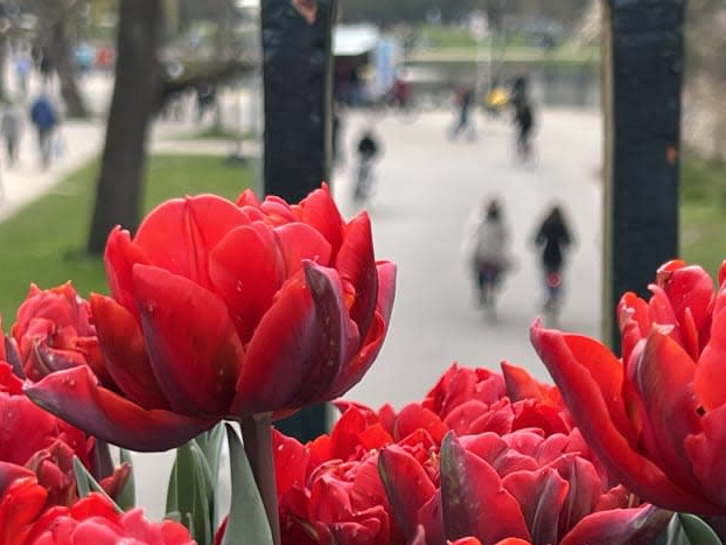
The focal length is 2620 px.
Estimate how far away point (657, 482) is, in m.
0.673
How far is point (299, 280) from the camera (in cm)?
69.0
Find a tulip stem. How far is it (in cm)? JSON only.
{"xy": [264, 474], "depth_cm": 73.5}
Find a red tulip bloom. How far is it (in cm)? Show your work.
Position in the image: (228, 319)
Endpoints: (35, 399), (371, 252)
Apparent span = √((371 − 35)² + (399 − 252)²) = 367 px
Physical span ≈ 9.9 cm
Distance = focal length × physical span / apparent span = 2620 × 9.9 / 367 = 70.7 cm
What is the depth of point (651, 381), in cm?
66.1
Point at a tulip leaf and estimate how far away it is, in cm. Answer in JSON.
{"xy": [248, 539], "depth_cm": 69.8}
